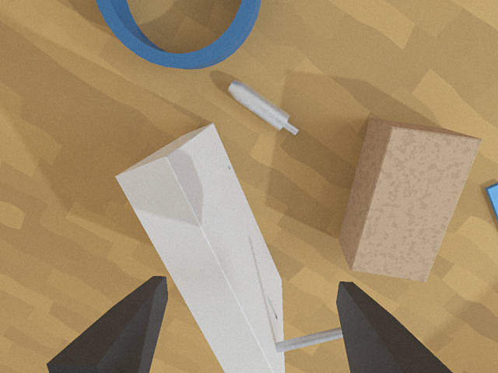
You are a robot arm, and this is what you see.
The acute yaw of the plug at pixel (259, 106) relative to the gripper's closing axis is 33 degrees.
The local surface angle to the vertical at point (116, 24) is 89 degrees.
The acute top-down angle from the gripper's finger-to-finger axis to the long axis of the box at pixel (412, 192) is 83 degrees.
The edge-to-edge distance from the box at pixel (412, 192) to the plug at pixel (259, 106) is 4.4 centimetres.
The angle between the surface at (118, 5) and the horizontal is 90 degrees.
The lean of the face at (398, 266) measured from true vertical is 90 degrees.
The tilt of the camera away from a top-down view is 20 degrees.
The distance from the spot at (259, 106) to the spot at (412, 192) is 10.2 centimetres.
